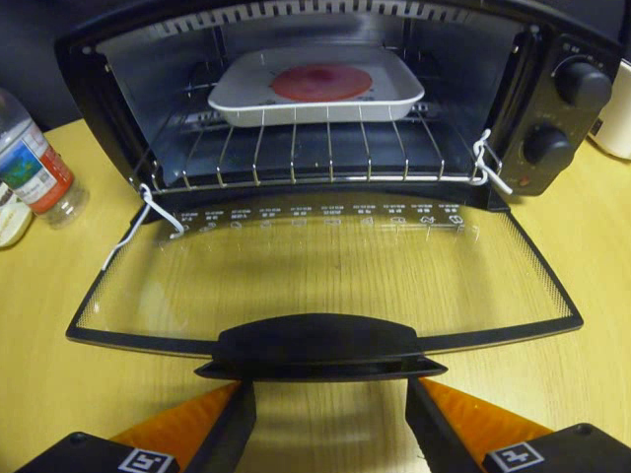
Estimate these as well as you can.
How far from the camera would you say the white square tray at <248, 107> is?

22 cm

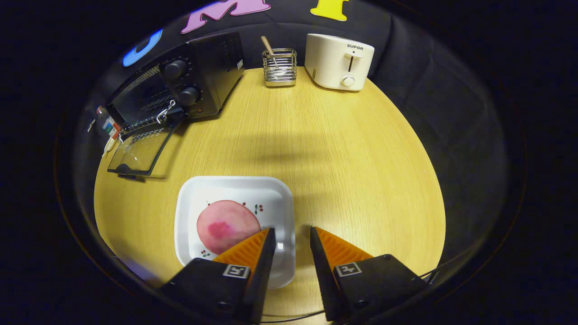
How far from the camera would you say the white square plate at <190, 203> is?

16 cm

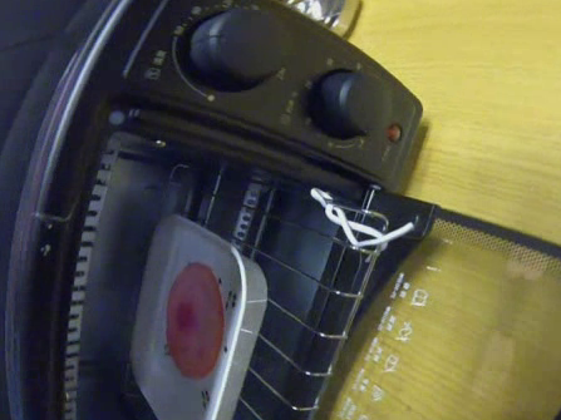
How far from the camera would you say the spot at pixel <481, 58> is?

23 cm

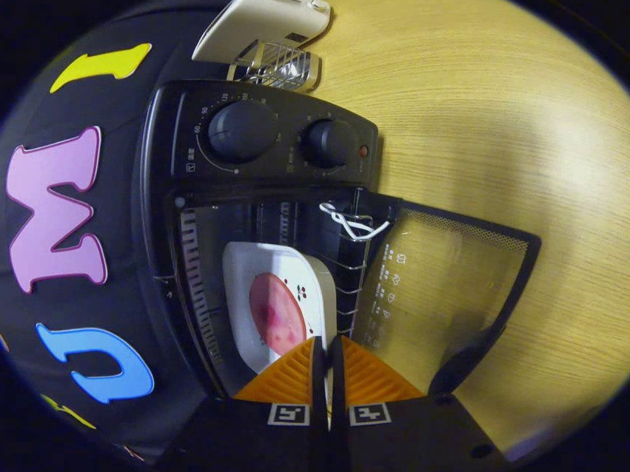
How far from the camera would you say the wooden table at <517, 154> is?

12 cm

